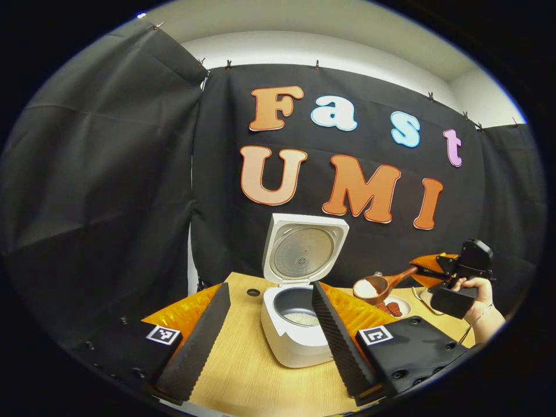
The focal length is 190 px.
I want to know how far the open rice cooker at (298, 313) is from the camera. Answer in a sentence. The open rice cooker at (298, 313) has a depth from the camera of 21.5 in.
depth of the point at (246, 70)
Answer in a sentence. The point at (246, 70) has a depth from the camera of 32.5 in.
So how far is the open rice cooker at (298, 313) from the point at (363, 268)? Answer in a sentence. A string stretched from the open rice cooker at (298, 313) to the point at (363, 268) would measure 18.0 in.
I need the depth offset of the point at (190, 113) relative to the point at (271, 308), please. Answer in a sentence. The camera's distance to the point at (190, 113) is greater than its distance to the point at (271, 308) by 14.8 in.
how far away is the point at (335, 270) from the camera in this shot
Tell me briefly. The point at (335, 270) is at a depth of 33.5 in.
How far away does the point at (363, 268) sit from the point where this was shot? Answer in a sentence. The image puts the point at (363, 268) at a depth of 32.3 in.
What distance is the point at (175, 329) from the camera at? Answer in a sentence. The point at (175, 329) appears at a camera distance of 2.6 in.
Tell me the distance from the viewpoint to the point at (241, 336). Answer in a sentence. From where the picture was taken, the point at (241, 336) is about 17.2 in away.
